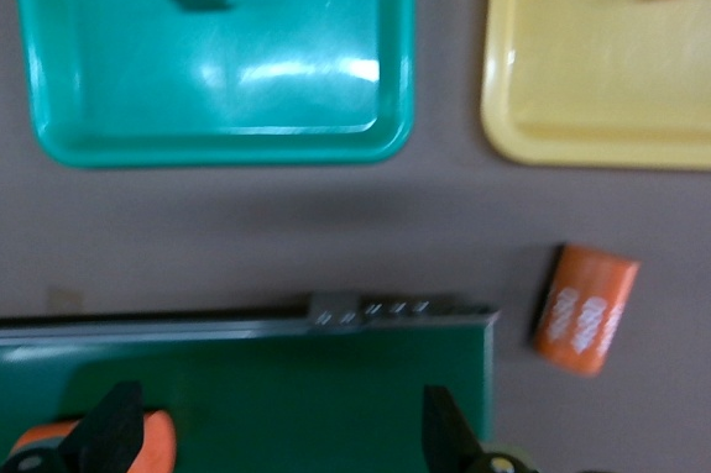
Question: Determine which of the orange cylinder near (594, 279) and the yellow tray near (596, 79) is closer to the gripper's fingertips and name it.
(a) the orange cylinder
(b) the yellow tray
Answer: a

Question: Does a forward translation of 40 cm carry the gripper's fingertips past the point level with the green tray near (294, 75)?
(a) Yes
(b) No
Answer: a

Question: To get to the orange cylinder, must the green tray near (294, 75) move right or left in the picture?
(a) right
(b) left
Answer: a

